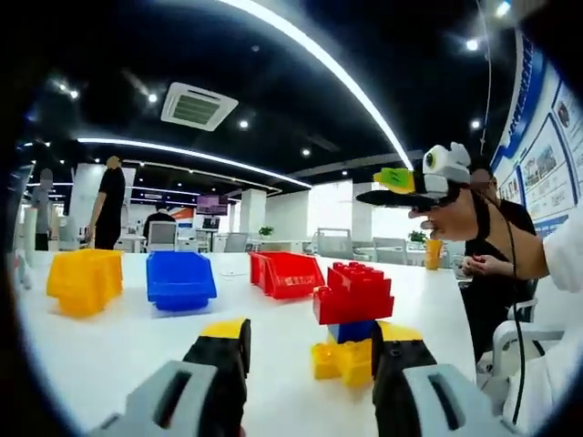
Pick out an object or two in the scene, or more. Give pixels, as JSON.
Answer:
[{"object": "blue bin", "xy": [180, 279]}, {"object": "yellow bin", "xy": [83, 280]}, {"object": "red bin", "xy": [284, 272]}, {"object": "white table", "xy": [118, 346]}]

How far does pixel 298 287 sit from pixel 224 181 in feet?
19.489

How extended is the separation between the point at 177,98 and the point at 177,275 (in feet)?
7.903

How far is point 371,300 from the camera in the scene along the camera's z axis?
13.7cm

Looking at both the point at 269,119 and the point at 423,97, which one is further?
the point at 269,119

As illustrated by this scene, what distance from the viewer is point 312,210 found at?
17.834 feet

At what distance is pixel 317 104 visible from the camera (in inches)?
93.79

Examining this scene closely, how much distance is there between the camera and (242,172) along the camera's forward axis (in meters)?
5.017

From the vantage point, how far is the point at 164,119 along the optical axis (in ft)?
5.962

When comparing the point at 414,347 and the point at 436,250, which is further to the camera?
the point at 436,250

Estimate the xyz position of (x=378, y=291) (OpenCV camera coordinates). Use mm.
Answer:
(57, 45, 137)

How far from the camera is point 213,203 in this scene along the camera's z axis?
3138 mm

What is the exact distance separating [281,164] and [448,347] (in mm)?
4934

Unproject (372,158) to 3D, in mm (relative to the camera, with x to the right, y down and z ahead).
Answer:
(1537, -1706, 3946)

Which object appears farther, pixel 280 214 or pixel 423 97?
pixel 280 214

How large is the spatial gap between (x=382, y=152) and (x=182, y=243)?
4.312 m

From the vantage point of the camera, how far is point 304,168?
4947 mm

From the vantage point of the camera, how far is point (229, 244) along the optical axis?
2831 millimetres
